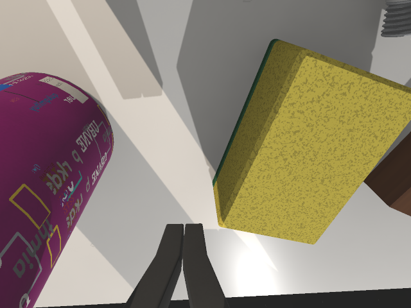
- Give me the depth of the sponge located at (305, 143). (in inches) Reply in plain English.
- As far as I can tell, the sponge located at (305, 143) is 4.3 in from the camera.
- In terms of depth, which comes first from the camera: point (371, 195) or point (82, 84)? Reply in plain English.
- Checking point (371, 195) against point (82, 84), the one with less depth is point (82, 84).
- Point (406, 32) is how far from the sponge located at (305, 143), in inches? Reply in plain English.
- Measured point to point, the sponge located at (305, 143) and point (406, 32) are 2.6 in apart.
- Which one is less deep in the scene, point (163, 250) or point (48, 300)? Reply in plain English.
- Of the two, point (163, 250) and point (48, 300), the one nearest the camera is point (163, 250).
- Can you tell me which is farther away, point (25, 45) or point (109, 188)? Reply in plain English.
- When point (25, 45) and point (109, 188) are compared by camera distance, the farther is point (109, 188).
- Distance of point (406, 32) from the lens, in inches? Reply in plain English.
- Point (406, 32) is at a depth of 4.3 in.
- Report the point-to-point distance between point (25, 45) and point (82, 84). (in inches) Reply in plain English.
- The direct distance between point (25, 45) and point (82, 84) works out to 1.1 in.
